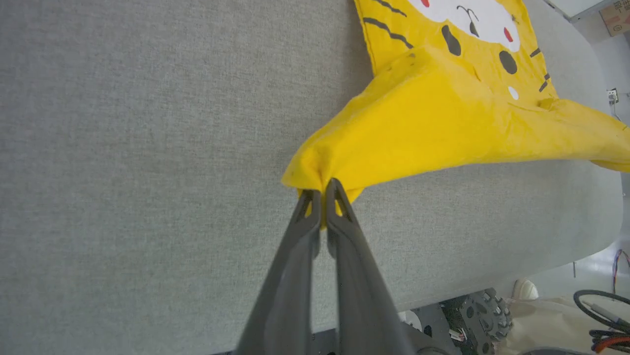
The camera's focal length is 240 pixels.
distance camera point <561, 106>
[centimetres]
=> 29.9
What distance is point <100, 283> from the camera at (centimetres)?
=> 12.9
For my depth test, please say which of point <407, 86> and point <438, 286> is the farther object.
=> point <438, 286>
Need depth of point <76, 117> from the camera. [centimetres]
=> 12.9
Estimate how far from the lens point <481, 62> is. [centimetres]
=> 26.7
